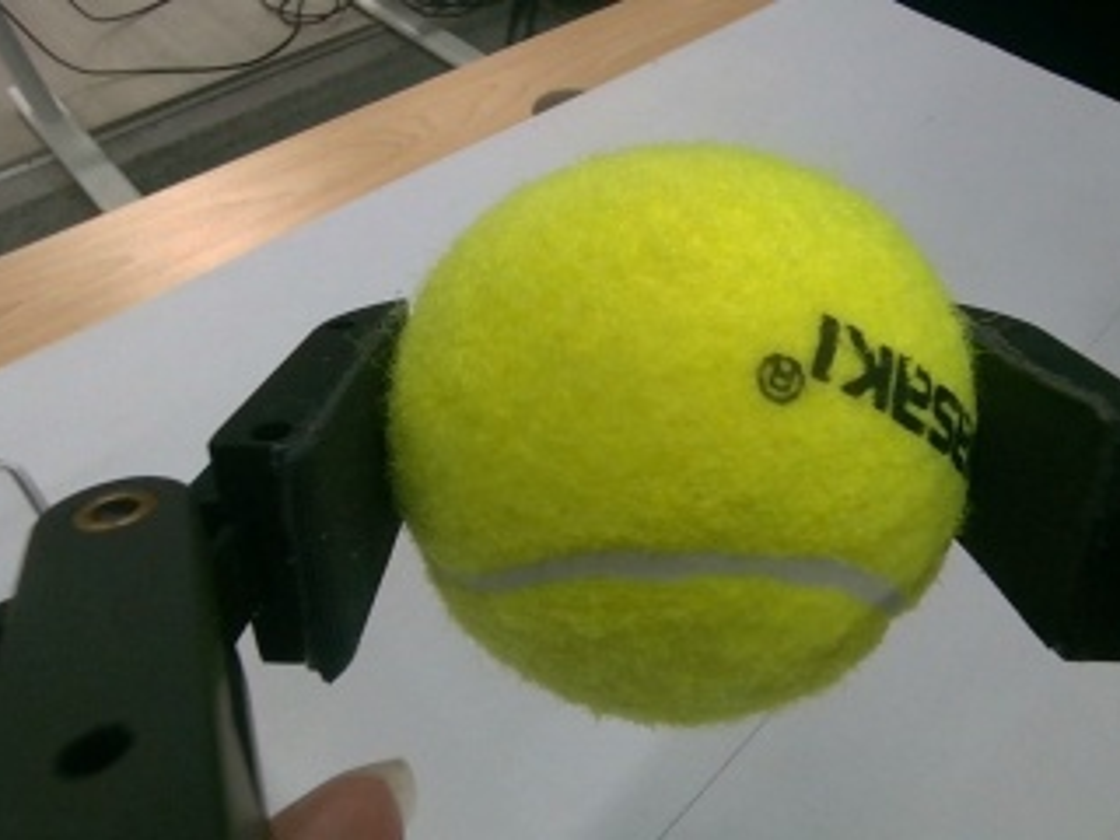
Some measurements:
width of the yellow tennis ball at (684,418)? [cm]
6.9 cm

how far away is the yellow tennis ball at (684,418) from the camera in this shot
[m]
0.075 m

